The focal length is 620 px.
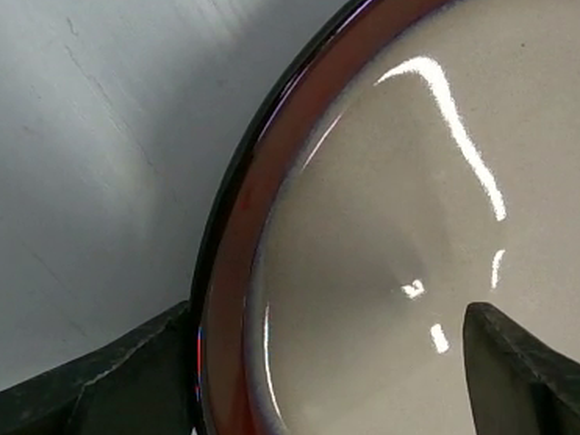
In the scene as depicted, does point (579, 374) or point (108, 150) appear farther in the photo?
point (108, 150)

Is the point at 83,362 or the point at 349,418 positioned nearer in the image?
the point at 83,362

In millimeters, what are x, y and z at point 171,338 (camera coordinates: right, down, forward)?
(-24, 25, 127)

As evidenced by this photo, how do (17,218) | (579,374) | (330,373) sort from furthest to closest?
(330,373), (17,218), (579,374)

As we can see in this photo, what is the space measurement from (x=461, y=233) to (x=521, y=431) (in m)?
0.077

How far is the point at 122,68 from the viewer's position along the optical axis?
13.0cm

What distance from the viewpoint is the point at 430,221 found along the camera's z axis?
157 millimetres

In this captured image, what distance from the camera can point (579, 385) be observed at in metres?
0.086

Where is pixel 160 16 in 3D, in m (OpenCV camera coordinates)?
(-0.026, -0.041, 0.129)

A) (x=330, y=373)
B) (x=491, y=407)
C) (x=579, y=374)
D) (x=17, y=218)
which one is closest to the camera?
(x=579, y=374)

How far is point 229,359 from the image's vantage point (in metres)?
0.142

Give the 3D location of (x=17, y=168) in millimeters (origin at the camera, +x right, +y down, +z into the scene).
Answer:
(-54, -10, 129)

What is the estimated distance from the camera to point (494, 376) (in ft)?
0.357

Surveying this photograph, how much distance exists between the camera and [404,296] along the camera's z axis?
0.162 metres

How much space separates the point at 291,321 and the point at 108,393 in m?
0.062

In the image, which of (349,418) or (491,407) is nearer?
(491,407)

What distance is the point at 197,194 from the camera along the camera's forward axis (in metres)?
0.143

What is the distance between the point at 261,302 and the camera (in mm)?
147

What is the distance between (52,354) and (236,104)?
70 mm

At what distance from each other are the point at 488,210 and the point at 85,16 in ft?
0.351

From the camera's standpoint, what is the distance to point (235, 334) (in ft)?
0.464

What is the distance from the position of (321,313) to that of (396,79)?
0.197ft
